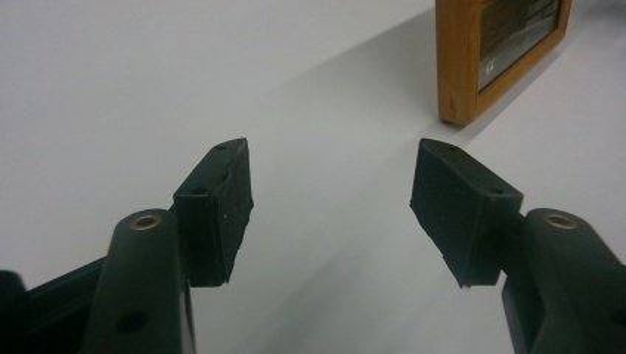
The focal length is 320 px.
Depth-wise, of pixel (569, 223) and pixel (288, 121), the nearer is pixel (569, 223).
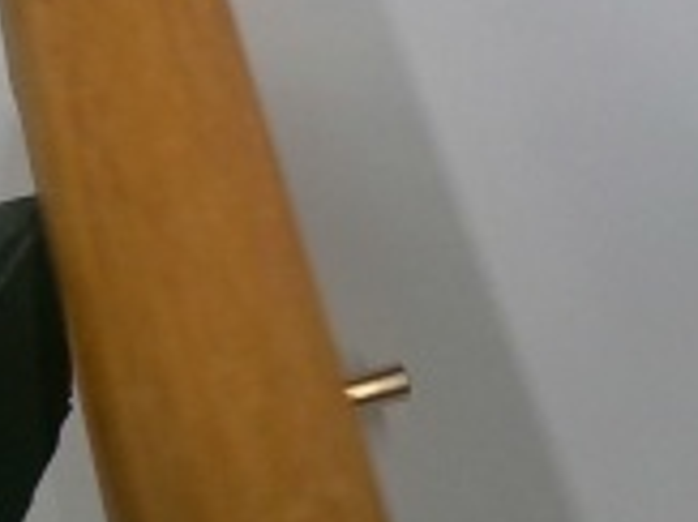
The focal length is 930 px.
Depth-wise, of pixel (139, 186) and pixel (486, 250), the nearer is pixel (139, 186).
